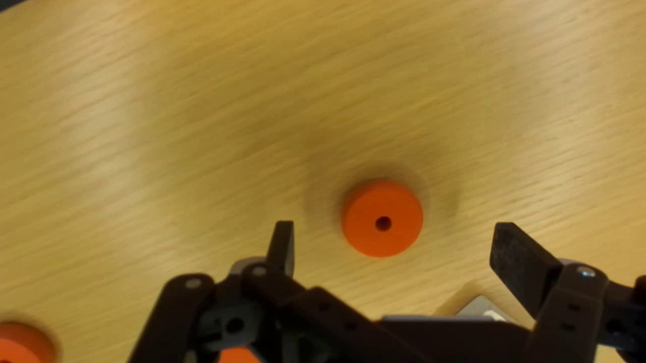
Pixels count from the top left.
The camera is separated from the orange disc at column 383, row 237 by 17 centimeters.
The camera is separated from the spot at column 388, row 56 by 15 centimeters.
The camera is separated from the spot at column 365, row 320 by 9 centimeters.
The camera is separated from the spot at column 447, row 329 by 9 centimeters.
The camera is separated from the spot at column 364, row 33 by 14 centimeters.
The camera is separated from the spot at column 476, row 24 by 15 centimeters.
